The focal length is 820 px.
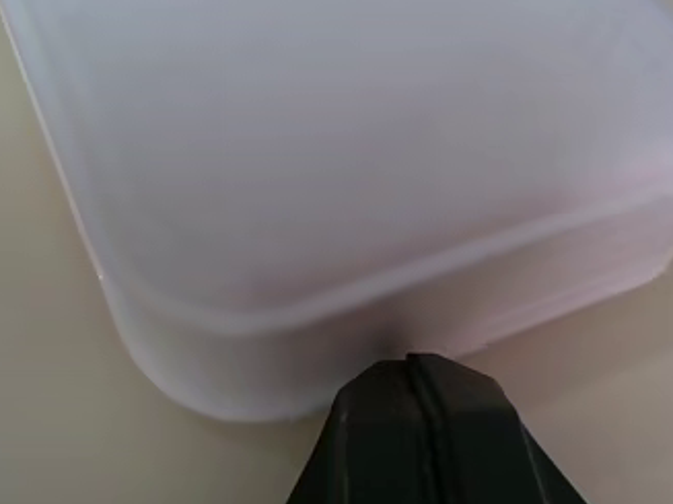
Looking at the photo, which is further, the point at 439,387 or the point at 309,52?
the point at 309,52

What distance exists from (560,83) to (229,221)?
0.146 ft

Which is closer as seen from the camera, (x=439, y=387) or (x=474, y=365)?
(x=439, y=387)

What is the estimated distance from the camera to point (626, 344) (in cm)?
10.9

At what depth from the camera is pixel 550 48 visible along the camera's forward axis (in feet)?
0.338

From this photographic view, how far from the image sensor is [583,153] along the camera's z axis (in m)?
0.092

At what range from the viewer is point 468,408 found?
0.233 feet

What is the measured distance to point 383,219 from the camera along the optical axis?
0.277 feet

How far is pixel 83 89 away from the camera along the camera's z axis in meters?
0.094

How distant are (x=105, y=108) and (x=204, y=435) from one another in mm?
40

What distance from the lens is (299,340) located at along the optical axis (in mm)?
82

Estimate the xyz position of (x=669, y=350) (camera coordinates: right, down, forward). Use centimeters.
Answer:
(4.6, 1.3, 10.9)

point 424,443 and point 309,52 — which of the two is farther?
point 309,52

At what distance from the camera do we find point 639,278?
11.1cm

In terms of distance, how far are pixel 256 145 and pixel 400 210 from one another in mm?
18

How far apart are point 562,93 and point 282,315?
0.045 m

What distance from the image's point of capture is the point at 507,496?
2.49 inches

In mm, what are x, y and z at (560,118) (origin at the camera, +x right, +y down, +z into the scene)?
(26, -15, 95)

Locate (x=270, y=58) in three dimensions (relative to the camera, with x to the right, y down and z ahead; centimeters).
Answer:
(-0.8, -2.3, 9.9)

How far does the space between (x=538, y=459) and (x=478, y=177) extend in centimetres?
3.3
